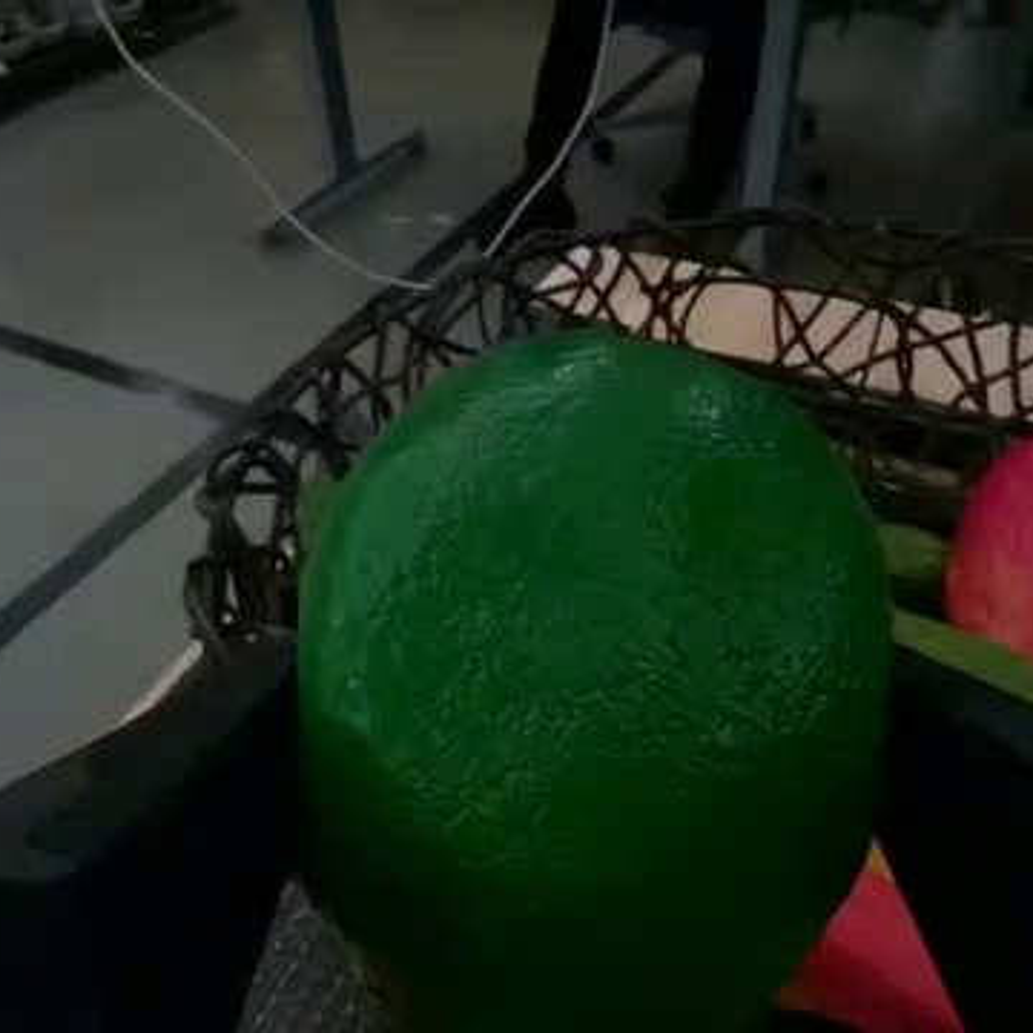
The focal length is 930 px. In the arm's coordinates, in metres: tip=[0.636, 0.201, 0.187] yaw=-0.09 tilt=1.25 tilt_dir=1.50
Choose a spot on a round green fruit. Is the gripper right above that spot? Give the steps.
Round green fruit: pixel (589, 661)
Where the gripper would land: (597, 687)
Offset right in the image ~ -0.002 m
Offset up in the image ~ -0.018 m (measured parallel to the ground, though from here the point appears above the landing spot)
Image right, in the arm's axes = (cos(yaw), sin(yaw)) = (cos(-0.09), sin(-0.09)) = (0.996, -0.090)
Image up, in the arm's axes = (-sin(yaw), cos(yaw)) = (0.090, 0.996)
Move = offset right * image right + offset up * image up = -0.002 * (0.996, -0.090) + (-0.018) * (0.090, 0.996) = (-0.004, -0.018) m
Target = tip + move = (0.636, 0.201) + (-0.004, -0.018) = (0.632, 0.183) m
Length of the move = sqrt((-0.004)**2 + (-0.018)**2) = 0.018 m
Lined up (within 0.02 m)? 0.018 < 0.02, so yes
